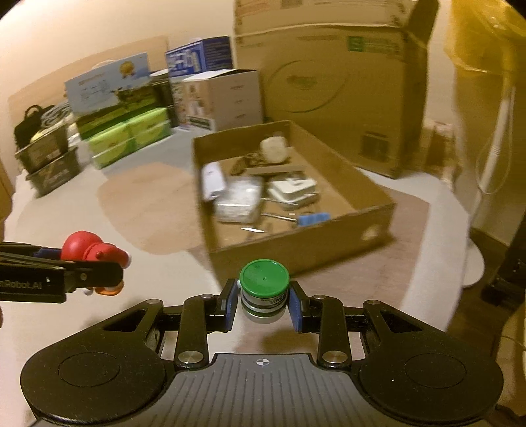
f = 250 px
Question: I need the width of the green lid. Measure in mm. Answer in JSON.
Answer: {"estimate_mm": 27}

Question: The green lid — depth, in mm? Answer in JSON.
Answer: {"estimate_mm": 123}

